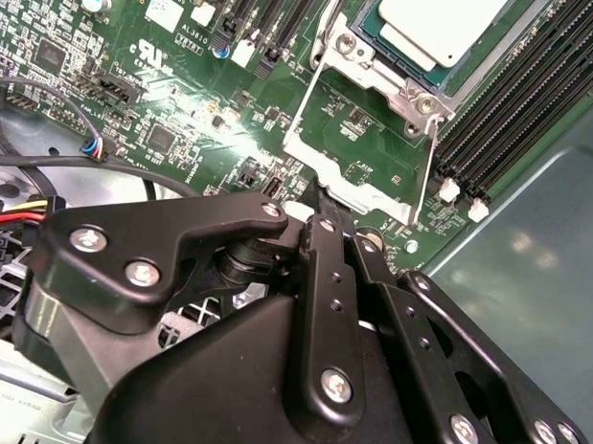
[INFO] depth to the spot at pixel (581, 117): 17.9 cm
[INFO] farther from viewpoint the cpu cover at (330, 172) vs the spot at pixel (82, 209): The cpu cover at (330, 172)
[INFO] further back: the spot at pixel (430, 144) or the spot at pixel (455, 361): The spot at pixel (430, 144)
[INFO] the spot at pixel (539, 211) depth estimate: 17.7 cm
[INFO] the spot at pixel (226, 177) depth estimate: 19.9 cm
